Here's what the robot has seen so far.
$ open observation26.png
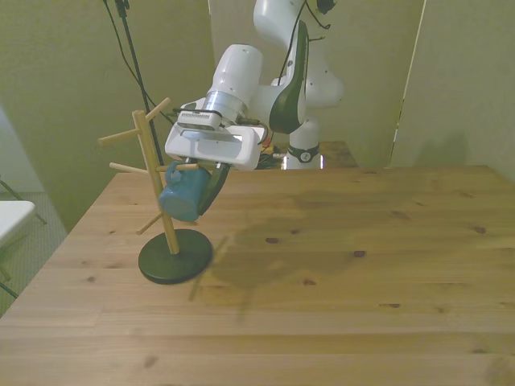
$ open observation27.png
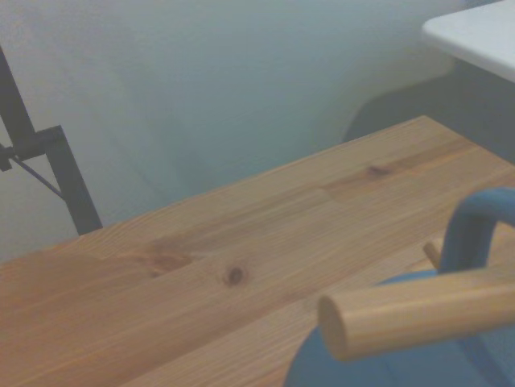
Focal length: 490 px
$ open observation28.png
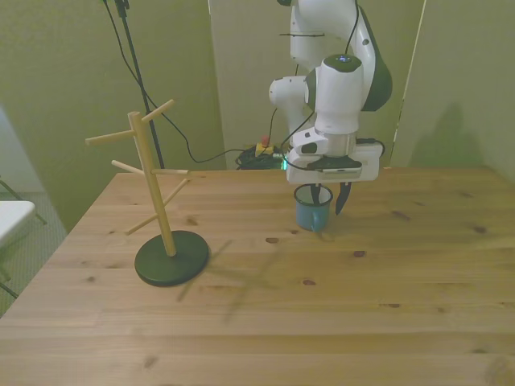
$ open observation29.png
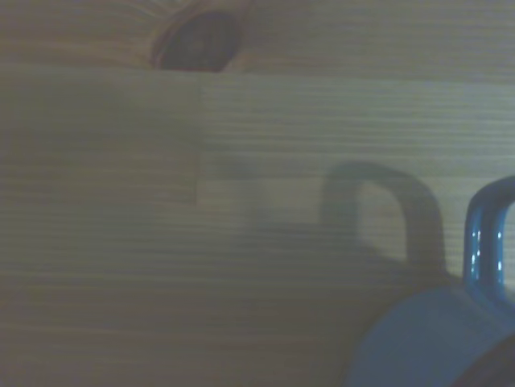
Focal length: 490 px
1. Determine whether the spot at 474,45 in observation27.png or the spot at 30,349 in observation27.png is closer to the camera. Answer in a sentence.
The spot at 30,349 in observation27.png sits closer.
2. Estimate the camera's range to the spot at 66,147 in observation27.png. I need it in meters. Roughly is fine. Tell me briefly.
0.53 m, roughly.
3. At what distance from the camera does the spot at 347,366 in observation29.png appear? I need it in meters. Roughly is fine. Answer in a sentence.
It's 0.17 m away.
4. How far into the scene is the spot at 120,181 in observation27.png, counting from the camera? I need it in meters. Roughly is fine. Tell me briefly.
About 0.80 m.
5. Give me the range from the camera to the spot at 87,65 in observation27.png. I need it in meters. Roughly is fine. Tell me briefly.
0.67 m from the camera.
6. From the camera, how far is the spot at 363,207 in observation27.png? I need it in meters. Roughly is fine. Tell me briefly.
0.46 m, roughly.
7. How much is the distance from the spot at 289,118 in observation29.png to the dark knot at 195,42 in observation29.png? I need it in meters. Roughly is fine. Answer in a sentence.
My estimate is 0.04 m.
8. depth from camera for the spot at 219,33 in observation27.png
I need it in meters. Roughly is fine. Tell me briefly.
Roughly 0.73 m.
